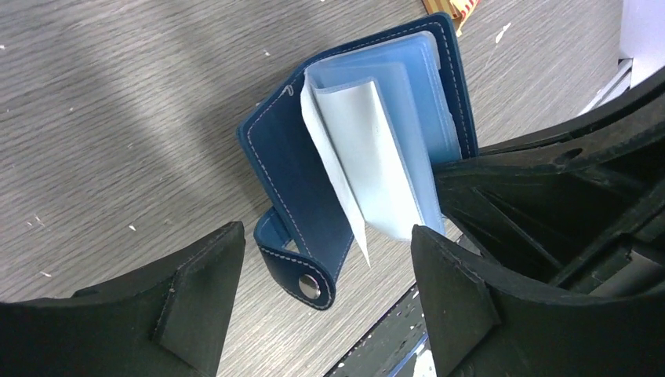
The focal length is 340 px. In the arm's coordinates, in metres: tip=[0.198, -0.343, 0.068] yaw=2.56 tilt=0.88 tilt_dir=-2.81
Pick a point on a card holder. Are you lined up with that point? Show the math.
Card holder: pixel (306, 219)
Going straight down, the gripper lands at: (311, 224)
Error right in the image ≈ -0.002 m
Error up in the image ≈ 0.003 m
Image right, in the arm's axes = (cos(yaw), sin(yaw)) = (cos(2.56), sin(2.56)) = (-0.836, 0.549)
Image up, in the arm's axes = (-sin(yaw), cos(yaw)) = (-0.549, -0.836)
Move = error right × image right + error up × image up = -0.002 × (-0.836, 0.549) + 0.003 × (-0.549, -0.836) = (0.000, -0.004) m
Target = tip + move = (0.198, -0.343) + (0.000, -0.004) = (0.198, -0.347) m
Length of the move = √(0.000² + (-0.004)²) = 0.004 m
Lined up (within 0.02 m)? 0.004 < 0.02, so yes
